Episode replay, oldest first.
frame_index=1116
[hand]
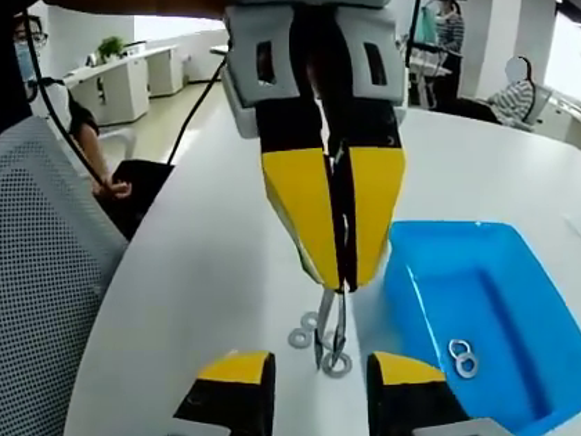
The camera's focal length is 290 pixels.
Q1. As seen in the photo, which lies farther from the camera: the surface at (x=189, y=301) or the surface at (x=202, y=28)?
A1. The surface at (x=202, y=28) is the more distant one.

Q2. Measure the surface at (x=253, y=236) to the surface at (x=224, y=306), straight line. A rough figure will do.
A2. Just about 81 mm.

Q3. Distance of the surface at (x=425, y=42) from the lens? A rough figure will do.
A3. 1422 mm from the camera.

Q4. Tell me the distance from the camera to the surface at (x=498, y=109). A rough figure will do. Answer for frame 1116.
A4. Close to 1629 mm.

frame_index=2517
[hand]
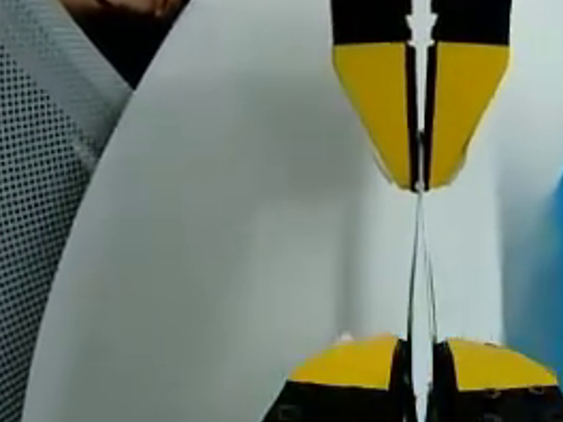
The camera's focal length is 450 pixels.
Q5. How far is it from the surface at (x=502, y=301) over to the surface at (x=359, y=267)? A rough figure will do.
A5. Best guess: 59 mm.

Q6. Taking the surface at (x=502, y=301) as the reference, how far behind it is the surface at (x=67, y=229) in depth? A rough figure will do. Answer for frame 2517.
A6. It's 81 mm farther away.

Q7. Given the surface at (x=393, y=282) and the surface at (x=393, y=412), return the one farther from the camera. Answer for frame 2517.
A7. That would be the surface at (x=393, y=282).

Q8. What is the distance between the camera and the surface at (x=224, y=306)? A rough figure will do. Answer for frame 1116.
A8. The camera is 206 mm from the surface at (x=224, y=306).

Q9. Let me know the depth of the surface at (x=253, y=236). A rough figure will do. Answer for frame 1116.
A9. About 269 mm from the camera.

